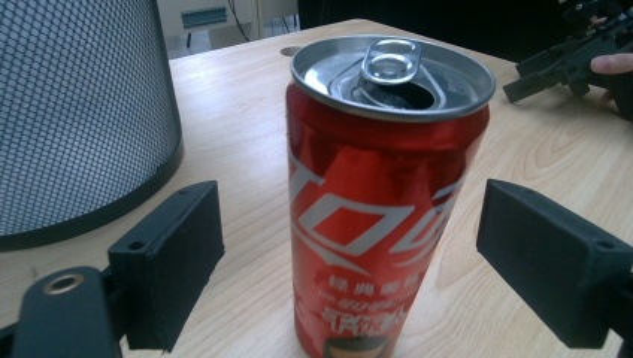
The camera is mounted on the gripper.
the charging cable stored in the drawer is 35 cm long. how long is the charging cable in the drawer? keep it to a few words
35 cm
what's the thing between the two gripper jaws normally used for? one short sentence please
it's used to hold a drink.
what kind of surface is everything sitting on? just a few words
a light wood-look table
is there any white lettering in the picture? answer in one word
yes
Which one is closer up, the can at pixel (381, 202) or the spot at (36, 149)? Reply in plain English.
The nearer one is the can at pixel (381, 202).
